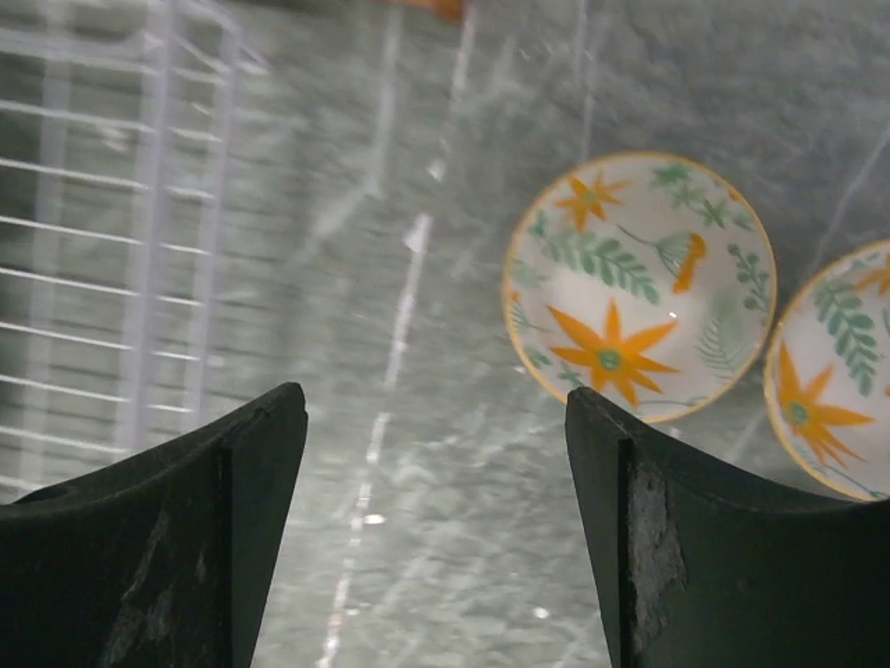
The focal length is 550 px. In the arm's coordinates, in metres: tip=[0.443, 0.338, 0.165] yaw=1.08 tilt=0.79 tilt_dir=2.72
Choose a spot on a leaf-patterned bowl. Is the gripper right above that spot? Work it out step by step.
Leaf-patterned bowl: at (641, 267)
Spot straight below the gripper: (467, 334)
Gap right in the image ≈ 0.094 m
Gap up in the image ≈ 0.038 m
Image right, in the arm's axes = (cos(yaw), sin(yaw)) = (cos(1.08), sin(1.08)) = (0.471, 0.882)
Image up, in the arm's axes = (-sin(yaw), cos(yaw)) = (-0.882, 0.471)
Move = gap right × image right + gap up × image up = 0.094 × (0.471, 0.882) + 0.038 × (-0.882, 0.471) = (0.011, 0.101) m
New position = tip + move = (0.443, 0.338) + (0.011, 0.101) = (0.454, 0.439) m
Distance to move = √(0.011² + 0.101²) = 0.102 m
Lined up (within 0.02 m)? 0.102 ≥ 0.02, so no
